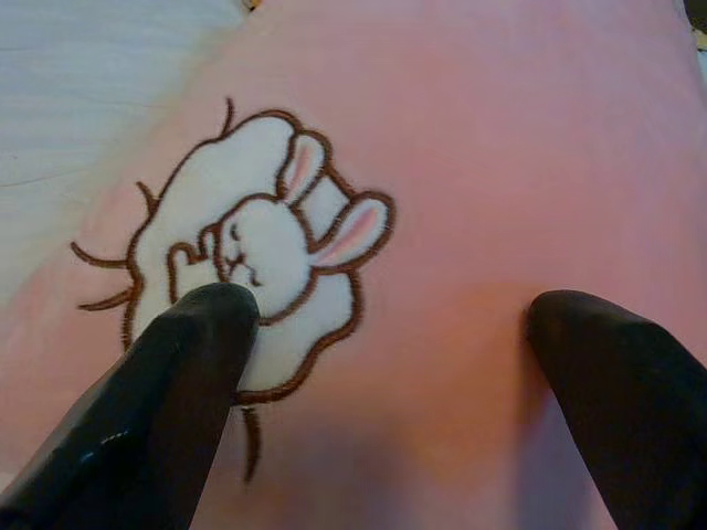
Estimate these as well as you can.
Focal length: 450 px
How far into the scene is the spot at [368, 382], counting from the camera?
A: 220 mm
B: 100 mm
B
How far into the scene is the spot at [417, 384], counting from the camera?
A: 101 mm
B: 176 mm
A
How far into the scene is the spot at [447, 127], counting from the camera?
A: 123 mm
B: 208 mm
A
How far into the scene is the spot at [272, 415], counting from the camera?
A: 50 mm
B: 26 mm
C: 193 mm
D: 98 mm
D
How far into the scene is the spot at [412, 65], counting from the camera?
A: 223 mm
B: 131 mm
B
